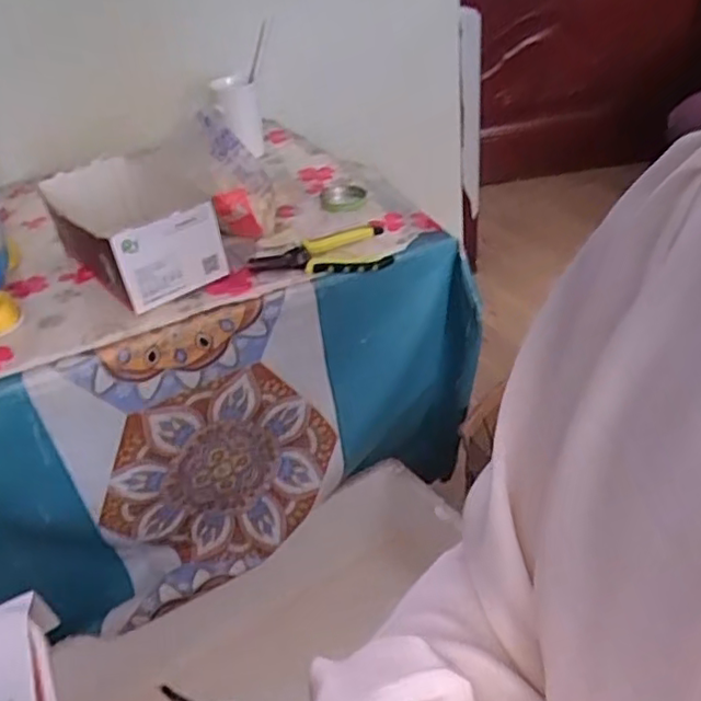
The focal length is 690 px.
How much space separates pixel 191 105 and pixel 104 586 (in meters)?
0.643

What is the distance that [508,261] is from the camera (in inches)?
77.72

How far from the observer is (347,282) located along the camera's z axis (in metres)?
0.831

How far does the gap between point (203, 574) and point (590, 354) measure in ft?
2.476

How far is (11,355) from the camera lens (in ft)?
2.396

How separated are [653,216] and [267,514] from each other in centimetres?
74.2

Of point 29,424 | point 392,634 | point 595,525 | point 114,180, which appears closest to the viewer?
point 595,525

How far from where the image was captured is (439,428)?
3.456 feet

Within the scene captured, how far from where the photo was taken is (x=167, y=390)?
2.554ft

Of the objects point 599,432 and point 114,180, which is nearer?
point 599,432

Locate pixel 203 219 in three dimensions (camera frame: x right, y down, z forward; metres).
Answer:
(-0.164, -0.145, 0.770)

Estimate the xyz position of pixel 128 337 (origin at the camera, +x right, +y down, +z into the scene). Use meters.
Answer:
(-0.237, -0.013, 0.740)

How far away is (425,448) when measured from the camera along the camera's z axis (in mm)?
1071

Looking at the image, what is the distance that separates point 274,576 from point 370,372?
1.127ft

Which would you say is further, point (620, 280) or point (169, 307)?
point (169, 307)

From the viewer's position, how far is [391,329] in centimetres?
89.7

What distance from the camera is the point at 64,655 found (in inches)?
35.16

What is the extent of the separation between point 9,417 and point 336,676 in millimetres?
526

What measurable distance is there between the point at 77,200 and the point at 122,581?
0.513 m

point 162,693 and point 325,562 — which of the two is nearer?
point 162,693

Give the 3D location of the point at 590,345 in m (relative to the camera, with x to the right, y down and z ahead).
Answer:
(0.094, -0.002, 0.271)

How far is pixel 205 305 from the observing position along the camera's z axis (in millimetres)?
785

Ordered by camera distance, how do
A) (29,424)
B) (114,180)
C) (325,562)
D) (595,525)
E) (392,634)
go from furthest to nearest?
(325,562)
(114,180)
(29,424)
(392,634)
(595,525)
